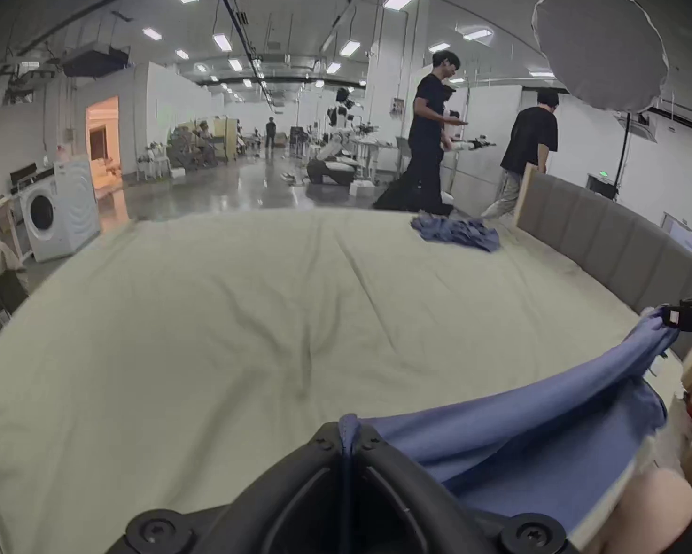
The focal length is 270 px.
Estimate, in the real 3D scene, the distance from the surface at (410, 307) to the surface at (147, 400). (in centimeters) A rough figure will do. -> About 45 centimeters
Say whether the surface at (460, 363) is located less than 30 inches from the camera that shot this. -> Yes
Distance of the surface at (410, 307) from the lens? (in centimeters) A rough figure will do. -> About 48 centimeters
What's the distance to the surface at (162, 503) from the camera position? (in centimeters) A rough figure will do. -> About 14 centimeters
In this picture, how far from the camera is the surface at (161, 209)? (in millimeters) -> About 2794 millimeters
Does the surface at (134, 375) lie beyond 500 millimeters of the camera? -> No
